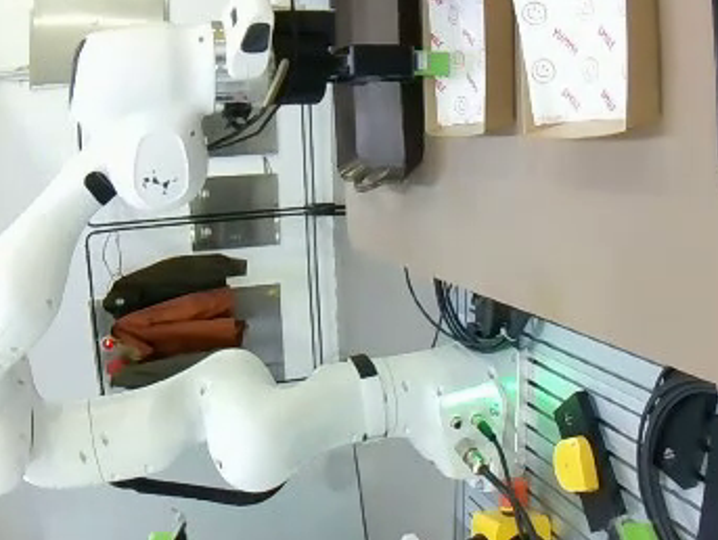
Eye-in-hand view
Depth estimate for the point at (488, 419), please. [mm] 962 mm.
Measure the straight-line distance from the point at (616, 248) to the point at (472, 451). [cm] 52 cm.
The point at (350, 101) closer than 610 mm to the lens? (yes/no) No.
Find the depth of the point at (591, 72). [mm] 505 mm.
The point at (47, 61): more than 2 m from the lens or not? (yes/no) Yes.
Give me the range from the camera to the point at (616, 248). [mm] 505 mm.
